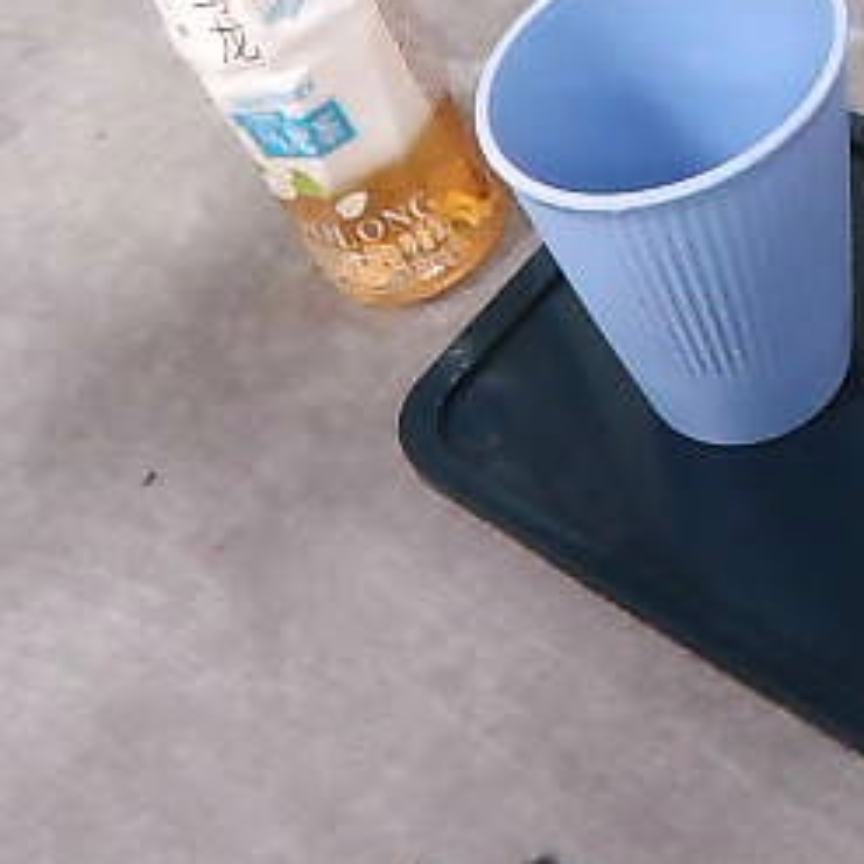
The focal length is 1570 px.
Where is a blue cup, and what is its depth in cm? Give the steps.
Position in the image: (662, 106)
Opposite edges: (515, 188), (848, 188)
Apparent span = 848 - 515 = 333 px
True span ≈ 7.6 cm
Distance = focal length * true span / apparent span = 1570 * 7.6 / 333 = 35.8 cm
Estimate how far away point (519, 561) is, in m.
0.43
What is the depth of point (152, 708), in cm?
44.9
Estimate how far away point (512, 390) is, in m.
0.46
